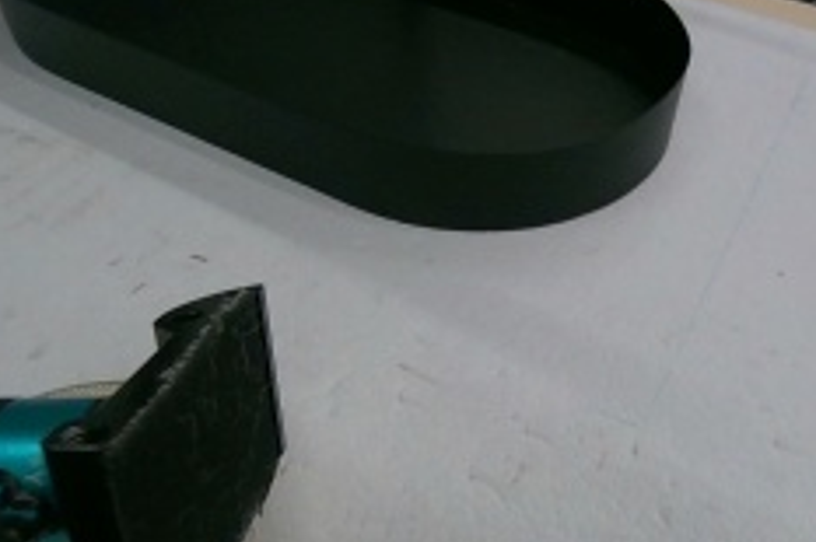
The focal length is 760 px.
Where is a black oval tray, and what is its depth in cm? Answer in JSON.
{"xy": [446, 82], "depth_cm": 30.6}
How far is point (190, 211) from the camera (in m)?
0.246
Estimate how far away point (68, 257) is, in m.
0.230
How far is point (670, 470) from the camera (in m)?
0.191
